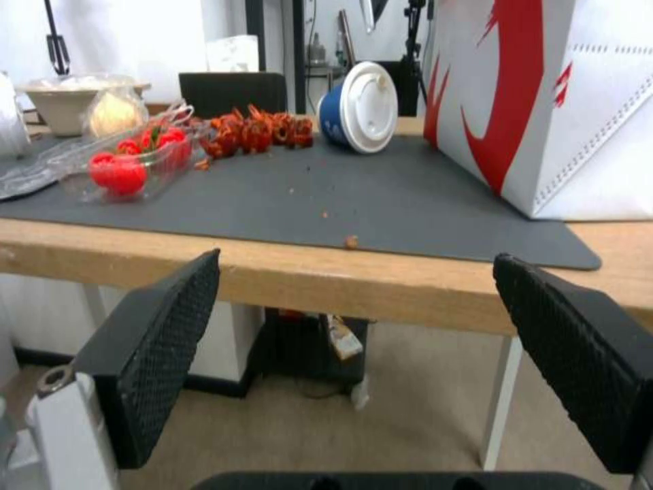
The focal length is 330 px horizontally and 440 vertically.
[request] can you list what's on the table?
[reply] a bowl, a clear container of red fruit, a pile of reddish-orange pieces, a paper cup, a white and red bag, a dark mat
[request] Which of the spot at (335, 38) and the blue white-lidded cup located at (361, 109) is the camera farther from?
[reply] the spot at (335, 38)
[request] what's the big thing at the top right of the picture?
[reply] it's a white bag with a red design on it.
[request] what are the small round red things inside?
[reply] they're in a clear plastic container.
